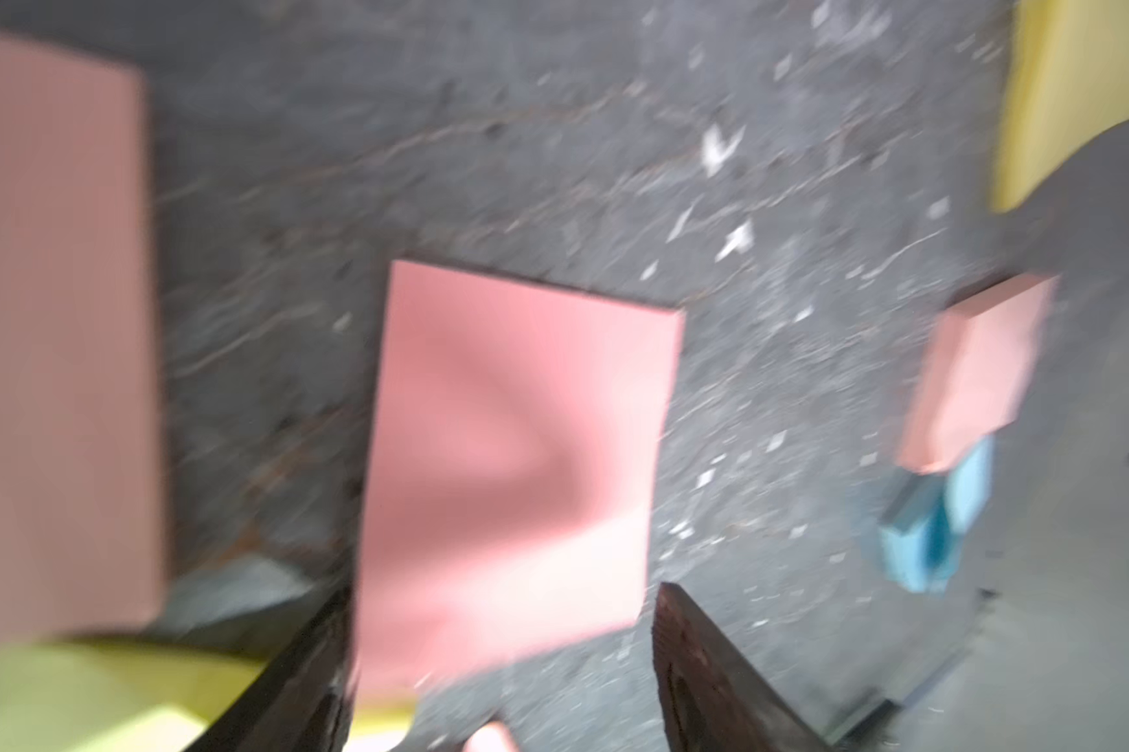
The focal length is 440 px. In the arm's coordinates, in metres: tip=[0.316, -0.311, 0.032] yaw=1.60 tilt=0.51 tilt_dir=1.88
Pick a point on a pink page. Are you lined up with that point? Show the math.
Pink page: pixel (512, 457)
Going straight down, the gripper lands at: (485, 582)
Offset right in the image ≈ 0.008 m
Offset up in the image ≈ 0.029 m
Image right, in the arm's axes = (cos(yaw), sin(yaw)) = (cos(1.60), sin(1.60)) = (-0.029, 1.000)
Image up, in the arm's axes = (-sin(yaw), cos(yaw)) = (-1.000, -0.029)
Move = offset right × image right + offset up × image up = 0.008 × (-0.029, 1.000) + 0.029 × (-1.000, -0.029) = (-0.029, 0.007) m
Target = tip + move = (0.316, -0.311) + (-0.029, 0.007) = (0.287, -0.304) m
Distance to move = √((-0.029)² + 0.007²) = 0.030 m
Lined up (within 0.02 m)? 0.030 ≥ 0.02, so no
